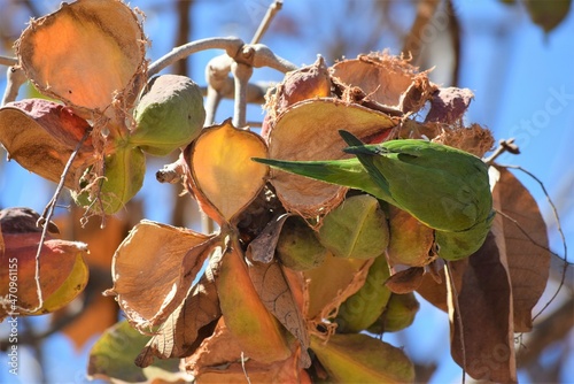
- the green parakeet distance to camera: 92.4 cm
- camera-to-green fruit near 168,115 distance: 99.3 cm
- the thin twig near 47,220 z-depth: 97.9 cm
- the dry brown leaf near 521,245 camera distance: 113.2 cm
